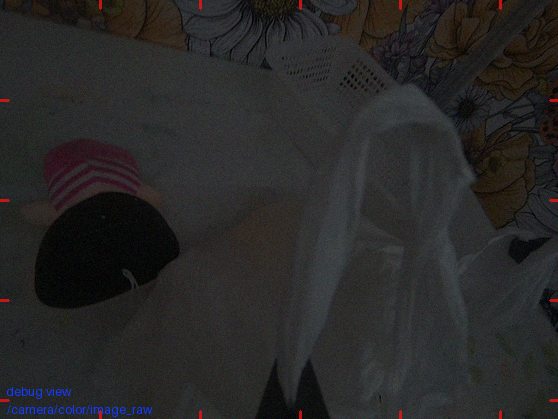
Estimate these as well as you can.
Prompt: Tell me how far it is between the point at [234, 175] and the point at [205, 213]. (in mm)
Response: ~81 millimeters

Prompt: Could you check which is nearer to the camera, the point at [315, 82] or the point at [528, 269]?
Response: The point at [528, 269]

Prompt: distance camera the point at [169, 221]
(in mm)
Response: ~377 millimeters

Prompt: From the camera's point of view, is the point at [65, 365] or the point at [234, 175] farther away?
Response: The point at [234, 175]

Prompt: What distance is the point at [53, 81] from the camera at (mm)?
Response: ~420 millimeters

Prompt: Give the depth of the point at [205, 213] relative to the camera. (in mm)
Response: ~401 millimeters

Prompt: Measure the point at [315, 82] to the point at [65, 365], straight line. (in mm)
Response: ~575 millimeters

